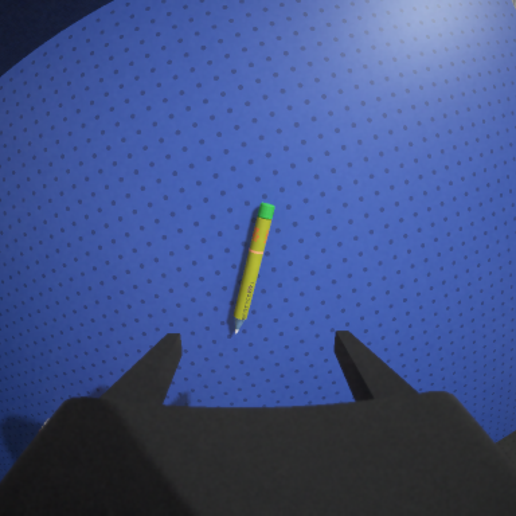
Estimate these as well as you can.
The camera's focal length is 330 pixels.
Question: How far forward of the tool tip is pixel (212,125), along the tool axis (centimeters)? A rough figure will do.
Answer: Estimated 11 centimeters.

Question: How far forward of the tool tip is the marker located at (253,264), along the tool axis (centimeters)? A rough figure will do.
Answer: Estimated 10 centimeters.

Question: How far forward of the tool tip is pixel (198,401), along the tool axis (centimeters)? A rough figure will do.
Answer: Estimated 12 centimeters.

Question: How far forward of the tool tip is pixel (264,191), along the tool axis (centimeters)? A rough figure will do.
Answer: Estimated 11 centimeters.

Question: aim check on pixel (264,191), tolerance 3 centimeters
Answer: No

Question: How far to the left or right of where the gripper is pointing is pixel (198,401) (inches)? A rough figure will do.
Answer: About 2 inches to the left.

